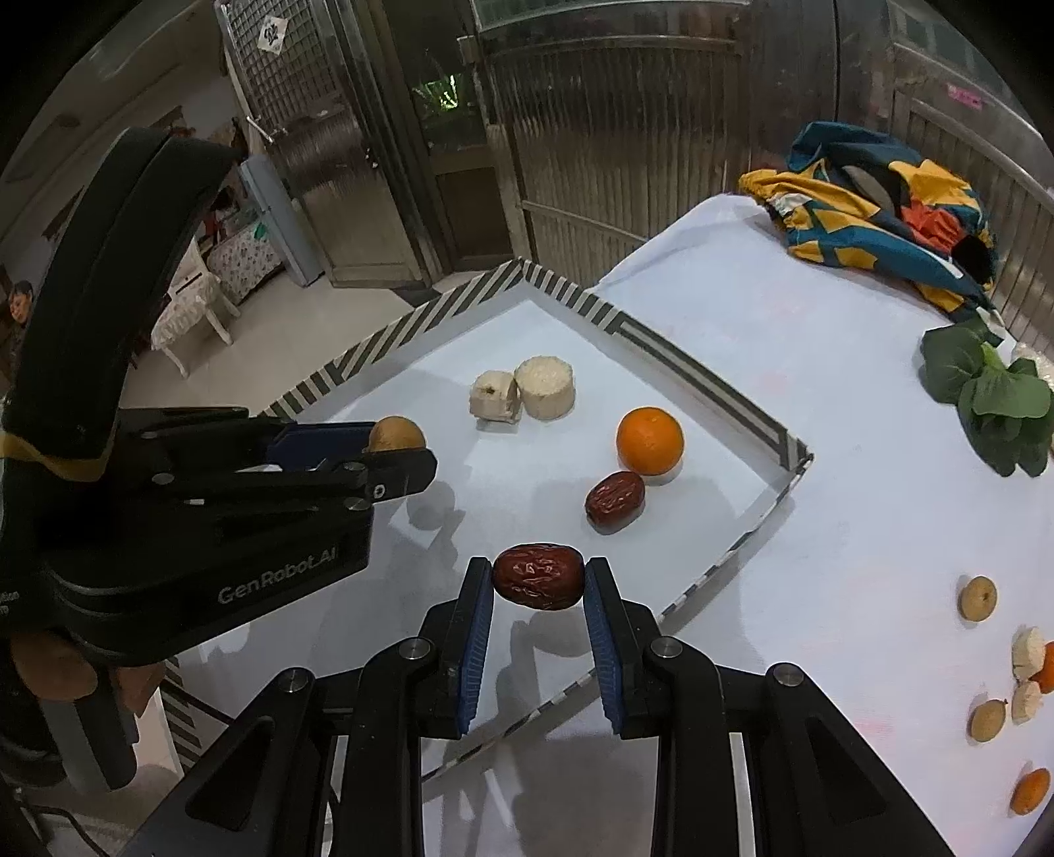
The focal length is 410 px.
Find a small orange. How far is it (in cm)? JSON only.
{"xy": [649, 442], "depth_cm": 17.3}
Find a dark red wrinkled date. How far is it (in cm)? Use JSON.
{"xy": [532, 575], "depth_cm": 11.2}
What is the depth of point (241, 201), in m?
2.822
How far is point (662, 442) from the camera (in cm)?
17.2
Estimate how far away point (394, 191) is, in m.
1.367
